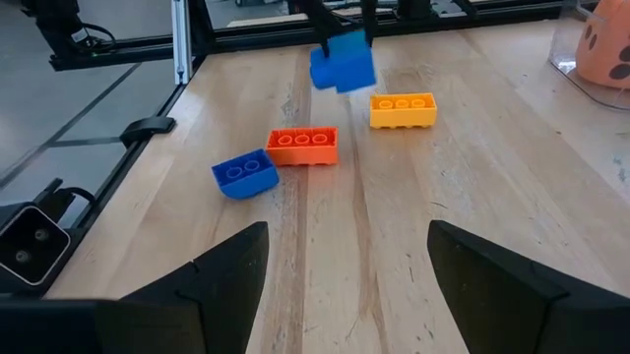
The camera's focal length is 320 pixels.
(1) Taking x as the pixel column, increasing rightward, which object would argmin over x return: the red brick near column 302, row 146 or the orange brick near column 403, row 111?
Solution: The red brick
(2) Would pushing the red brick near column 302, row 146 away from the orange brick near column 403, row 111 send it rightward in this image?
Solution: No
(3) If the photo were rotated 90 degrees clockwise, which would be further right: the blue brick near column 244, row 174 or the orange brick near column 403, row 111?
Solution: The orange brick
